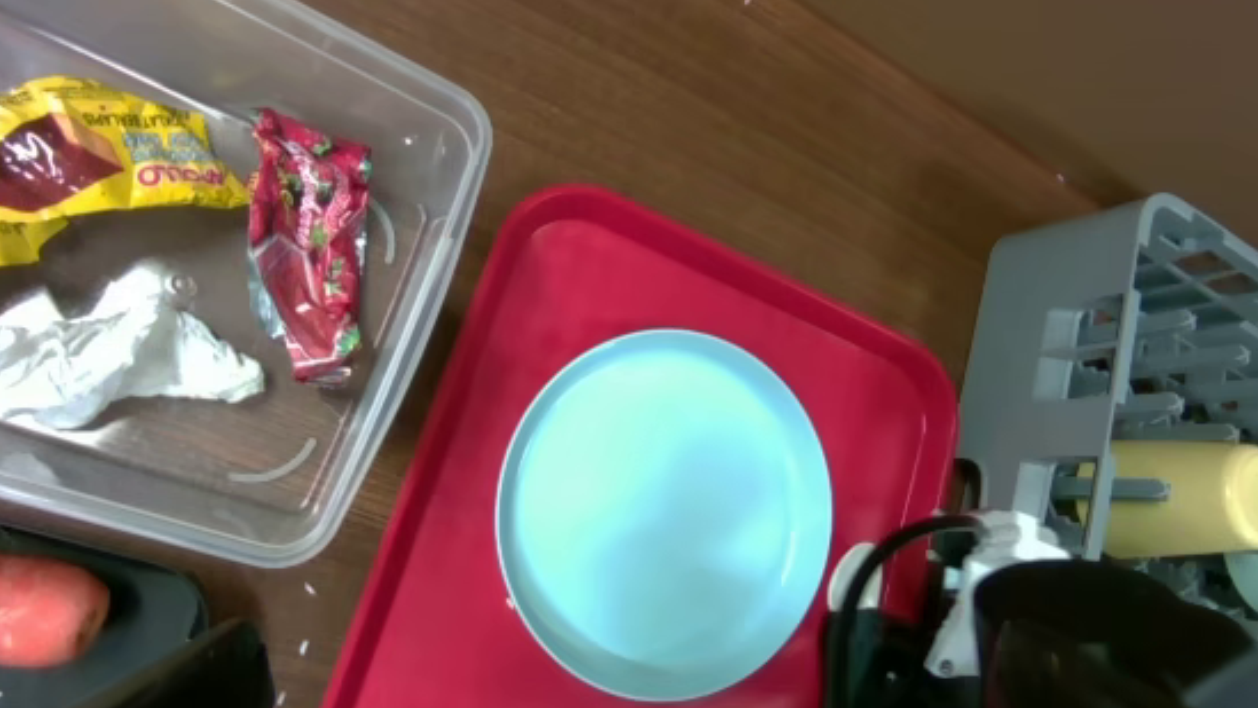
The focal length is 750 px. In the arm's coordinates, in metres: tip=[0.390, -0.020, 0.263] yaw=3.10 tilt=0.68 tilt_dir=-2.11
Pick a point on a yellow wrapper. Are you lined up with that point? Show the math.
Yellow wrapper: at (56, 150)
Where the gripper would land if lowered vertically: (419, 538)
Gap right in the picture ~ -0.141 m
Gap up in the picture ~ 0.143 m
Picture right, in the arm's axes = (cos(yaw), sin(yaw)) = (cos(3.10), sin(3.10)) = (-0.999, 0.042)
Picture up, in the arm's axes = (-sin(yaw), cos(yaw)) = (-0.042, -0.999)
Move = gap right * picture right + gap up * picture up = -0.141 * (-0.999, 0.042) + 0.143 * (-0.042, -0.999) = (0.135, -0.149) m
New position = tip + move = (0.390, -0.020) + (0.135, -0.149) = (0.525, -0.169) m
Distance to move = sqrt(0.135**2 + (-0.149)**2) = 0.201 m
Lined up (within 0.02 m)? 0.201 >= 0.02, so no
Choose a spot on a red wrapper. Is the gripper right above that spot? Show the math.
Red wrapper: at (310, 179)
Where the gripper would land if lowered vertically: (419, 538)
Gap right in the picture ~ -0.057 m
Gap up in the picture ~ 0.158 m
Picture right, in the arm's axes = (cos(yaw), sin(yaw)) = (cos(3.10), sin(3.10)) = (-0.999, 0.042)
Picture up, in the arm's axes = (-sin(yaw), cos(yaw)) = (-0.042, -0.999)
Move = gap right * picture right + gap up * picture up = -0.057 * (-0.999, 0.042) + 0.158 * (-0.042, -0.999) = (0.050, -0.160) m
New position = tip + move = (0.390, -0.020) + (0.050, -0.160) = (0.440, -0.180) m
Distance to move = sqrt(0.050**2 + (-0.160)**2) = 0.168 m
Lined up (within 0.02 m)? 0.168 >= 0.02, so no
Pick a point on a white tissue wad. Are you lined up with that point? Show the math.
White tissue wad: at (63, 367)
Where the gripper would land if lowered vertically: (419, 538)
Gap right in the picture ~ -0.142 m
Gap up in the picture ~ 0.068 m
Picture right, in the arm's axes = (cos(yaw), sin(yaw)) = (cos(3.10), sin(3.10)) = (-0.999, 0.042)
Picture up, in the arm's axes = (-sin(yaw), cos(yaw)) = (-0.042, -0.999)
Move = gap right * picture right + gap up * picture up = -0.142 * (-0.999, 0.042) + 0.068 * (-0.042, -0.999) = (0.139, -0.074) m
New position = tip + move = (0.390, -0.020) + (0.139, -0.074) = (0.529, -0.094) m
Distance to move = sqrt(0.139**2 + (-0.074)**2) = 0.157 m
Lined up (within 0.02 m)? 0.157 >= 0.02, so no
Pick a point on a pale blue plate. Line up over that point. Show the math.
Pale blue plate: at (663, 489)
Where the gripper would land if lowered vertically: (419, 538)
Gap right in the picture ~ 0.123 m
Gap up in the picture ~ 0.025 m
Picture right, in the arm's axes = (cos(yaw), sin(yaw)) = (cos(3.10), sin(3.10)) = (-0.999, 0.042)
Picture up, in the arm's axes = (-sin(yaw), cos(yaw)) = (-0.042, -0.999)
Move = gap right * picture right + gap up * picture up = 0.123 * (-0.999, 0.042) + 0.025 * (-0.042, -0.999) = (-0.124, -0.020) m
New position = tip + move = (0.390, -0.020) + (-0.124, -0.020) = (0.266, -0.040) m
Distance to move = sqrt((-0.124)**2 + (-0.020)**2) = 0.126 m
Lined up before moving (within 0.02 m)? 0.126 >= 0.02, so no
